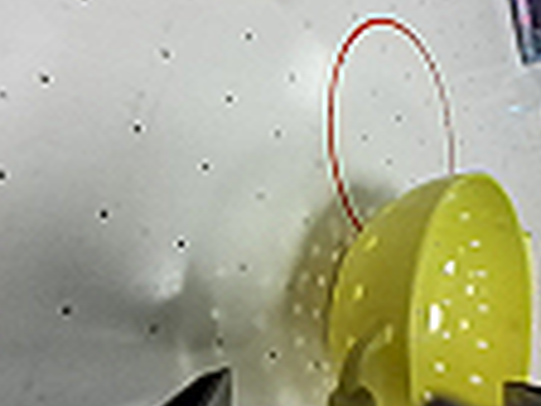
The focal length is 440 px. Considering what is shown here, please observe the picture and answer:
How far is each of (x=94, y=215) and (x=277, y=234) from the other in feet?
0.22

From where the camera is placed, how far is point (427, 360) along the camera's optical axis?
208mm

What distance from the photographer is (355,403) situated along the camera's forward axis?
0.11 meters

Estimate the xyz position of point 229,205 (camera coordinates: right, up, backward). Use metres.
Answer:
(-0.014, -0.001, -0.150)

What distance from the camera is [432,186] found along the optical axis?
0.15 meters

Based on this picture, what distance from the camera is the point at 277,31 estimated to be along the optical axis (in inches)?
6.59

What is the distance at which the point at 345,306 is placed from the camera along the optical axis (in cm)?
14.3

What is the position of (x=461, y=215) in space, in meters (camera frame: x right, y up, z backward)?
(0.087, -0.006, -0.196)

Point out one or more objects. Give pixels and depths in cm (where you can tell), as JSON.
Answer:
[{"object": "yellow bowl", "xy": [432, 302], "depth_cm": 21.1}, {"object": "red ring", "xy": [388, 123]}]

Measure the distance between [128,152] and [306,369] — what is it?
10.9cm

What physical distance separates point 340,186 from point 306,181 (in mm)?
23

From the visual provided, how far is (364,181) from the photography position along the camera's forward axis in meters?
0.20

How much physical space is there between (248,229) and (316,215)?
0.122 ft

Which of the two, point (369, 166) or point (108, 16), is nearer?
point (108, 16)

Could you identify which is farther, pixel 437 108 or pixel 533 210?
pixel 533 210

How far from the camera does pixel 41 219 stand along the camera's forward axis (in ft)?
0.36

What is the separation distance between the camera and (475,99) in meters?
0.30
